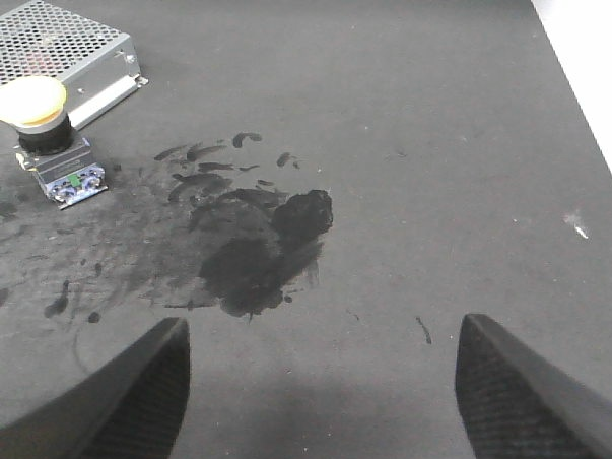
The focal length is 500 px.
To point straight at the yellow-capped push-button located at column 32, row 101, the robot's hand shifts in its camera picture up.
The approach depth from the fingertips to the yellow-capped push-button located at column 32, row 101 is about 19 centimeters.
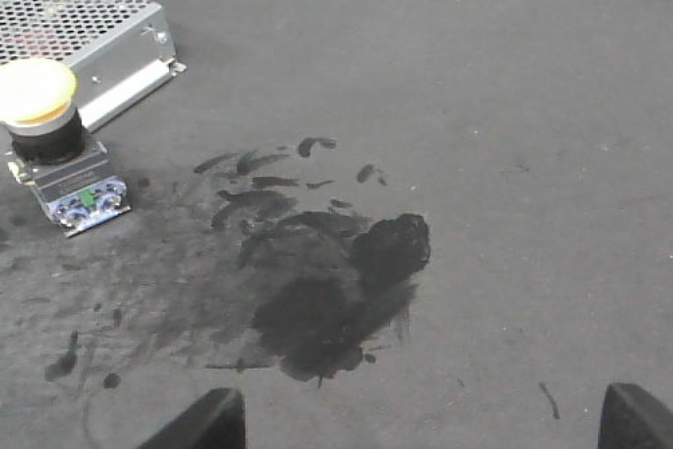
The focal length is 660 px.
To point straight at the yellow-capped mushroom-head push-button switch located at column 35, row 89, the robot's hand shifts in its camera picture up.
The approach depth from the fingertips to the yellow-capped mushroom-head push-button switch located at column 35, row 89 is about 19 centimeters.
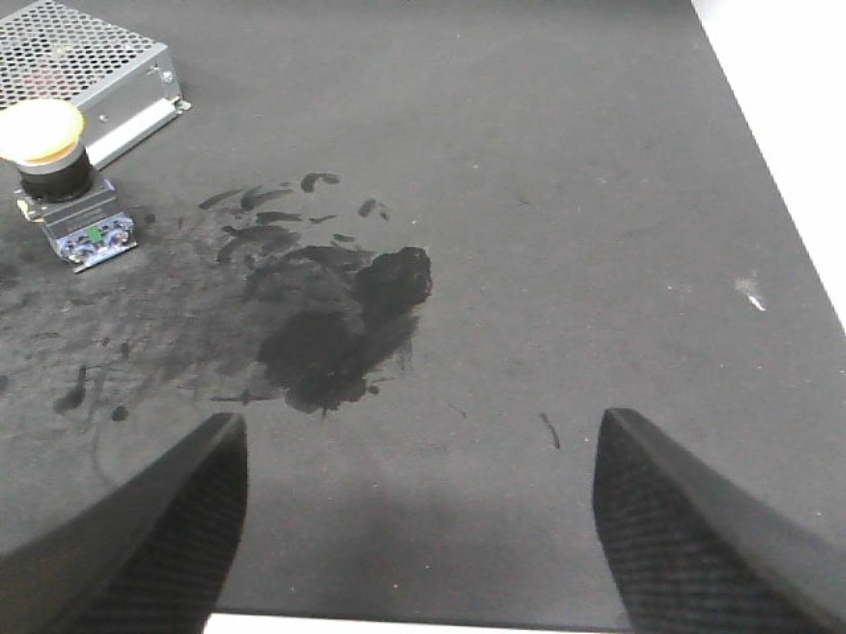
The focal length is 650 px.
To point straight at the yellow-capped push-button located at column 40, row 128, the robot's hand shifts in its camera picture up.
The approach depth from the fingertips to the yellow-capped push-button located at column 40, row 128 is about 19 centimeters.
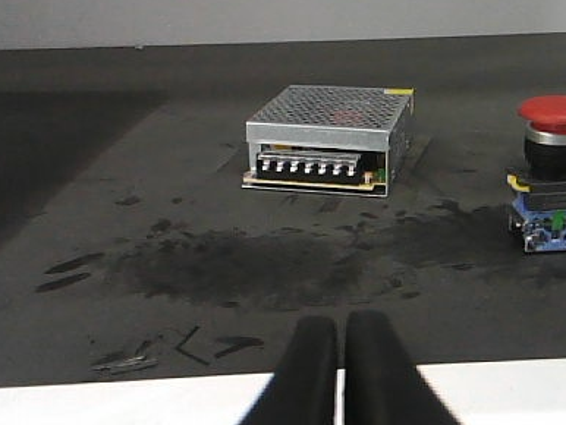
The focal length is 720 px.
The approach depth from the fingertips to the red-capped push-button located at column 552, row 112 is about 25 centimeters.
